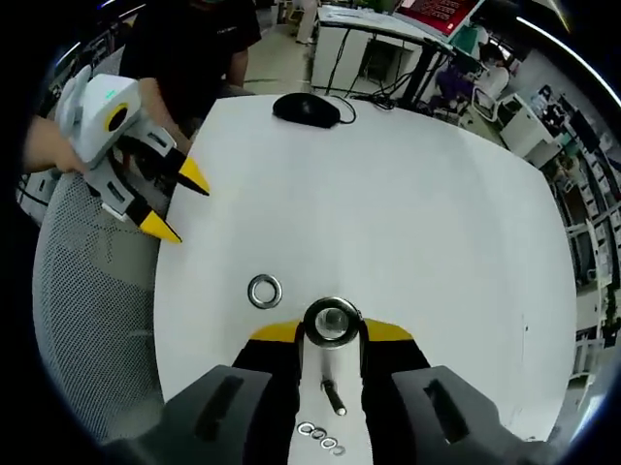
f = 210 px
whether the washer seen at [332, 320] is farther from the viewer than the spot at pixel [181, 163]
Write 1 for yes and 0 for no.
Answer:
0
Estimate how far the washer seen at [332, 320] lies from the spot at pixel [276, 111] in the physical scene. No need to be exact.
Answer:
Approximately 32 cm
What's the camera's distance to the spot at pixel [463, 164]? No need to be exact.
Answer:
Approximately 33 cm
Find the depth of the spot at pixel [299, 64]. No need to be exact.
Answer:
Approximately 190 cm
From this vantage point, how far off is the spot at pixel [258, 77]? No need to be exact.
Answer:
Approximately 172 cm
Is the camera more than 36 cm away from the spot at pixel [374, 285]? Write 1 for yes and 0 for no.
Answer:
0
